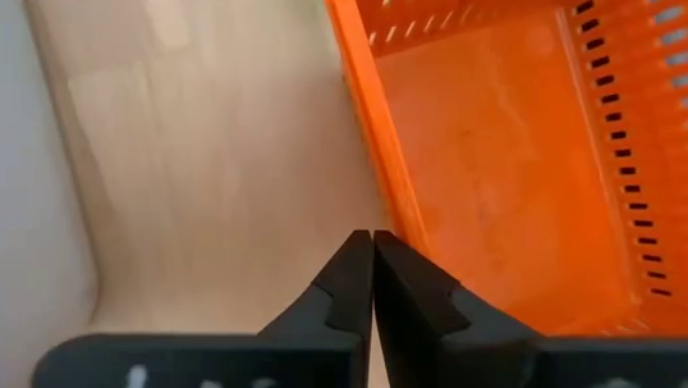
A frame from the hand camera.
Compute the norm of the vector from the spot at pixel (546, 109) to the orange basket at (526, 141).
0.019 meters

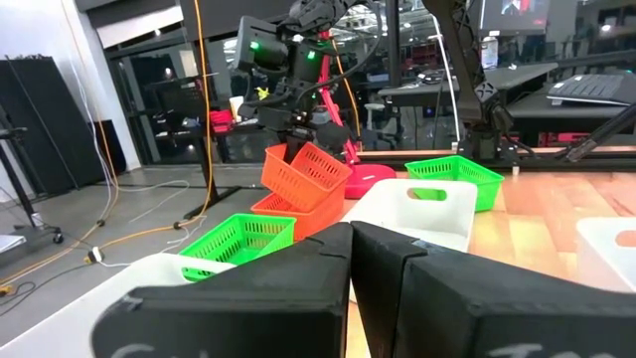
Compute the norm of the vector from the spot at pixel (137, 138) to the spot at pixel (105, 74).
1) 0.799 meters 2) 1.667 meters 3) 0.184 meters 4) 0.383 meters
1) 0.799 meters

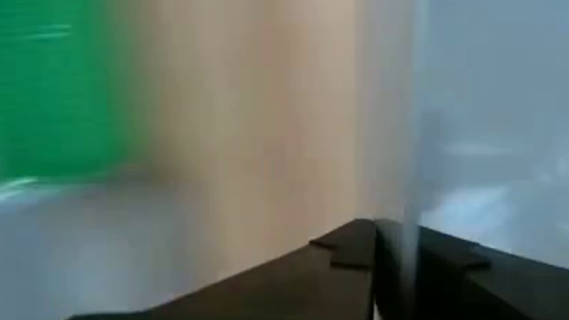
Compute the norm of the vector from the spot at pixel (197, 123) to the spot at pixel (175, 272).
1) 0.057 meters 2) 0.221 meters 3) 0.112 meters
3) 0.112 meters

